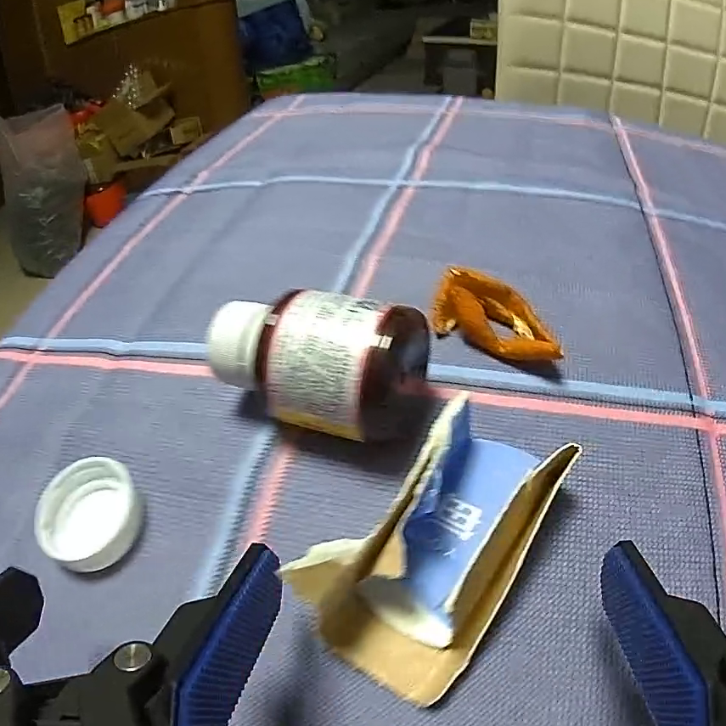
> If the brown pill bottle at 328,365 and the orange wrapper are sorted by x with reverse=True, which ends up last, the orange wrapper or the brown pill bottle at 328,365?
the brown pill bottle
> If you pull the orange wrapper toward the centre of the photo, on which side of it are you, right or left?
left
